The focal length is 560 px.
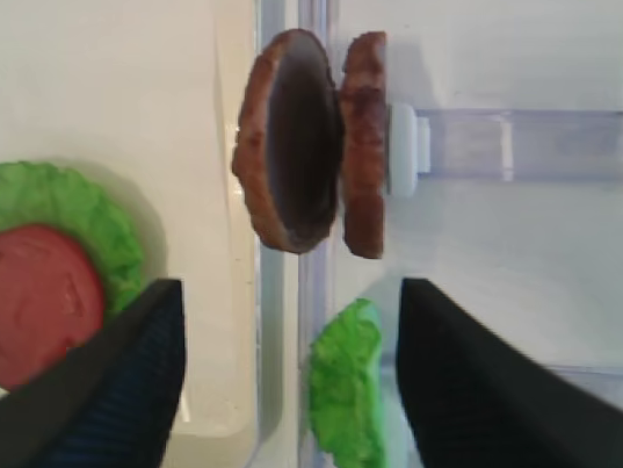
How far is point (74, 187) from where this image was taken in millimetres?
285

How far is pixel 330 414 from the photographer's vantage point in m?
0.298

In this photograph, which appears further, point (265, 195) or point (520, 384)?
point (265, 195)

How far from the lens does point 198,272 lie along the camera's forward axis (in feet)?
1.008

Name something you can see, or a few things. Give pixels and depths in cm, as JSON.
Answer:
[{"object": "patties", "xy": [306, 159], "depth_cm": 23.1}, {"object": "loose lettuce leaf", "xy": [347, 402], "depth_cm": 29.3}]

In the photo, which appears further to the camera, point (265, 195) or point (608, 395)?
point (608, 395)

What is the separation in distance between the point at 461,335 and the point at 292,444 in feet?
0.808

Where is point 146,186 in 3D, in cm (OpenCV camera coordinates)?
(-8.9, -2.6, 30.1)

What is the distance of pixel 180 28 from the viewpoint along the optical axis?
28.3 cm

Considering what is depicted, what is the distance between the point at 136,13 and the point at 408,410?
250 mm

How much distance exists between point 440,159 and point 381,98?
101 mm

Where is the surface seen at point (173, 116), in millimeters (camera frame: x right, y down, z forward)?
(-73, -62, 292)

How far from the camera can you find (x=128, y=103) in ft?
0.964

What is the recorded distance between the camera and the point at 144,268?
31.0cm

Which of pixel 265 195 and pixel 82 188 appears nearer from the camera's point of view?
pixel 265 195

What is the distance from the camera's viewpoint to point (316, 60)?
23.4 cm

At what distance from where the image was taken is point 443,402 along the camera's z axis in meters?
0.096

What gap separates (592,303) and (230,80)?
0.211 meters
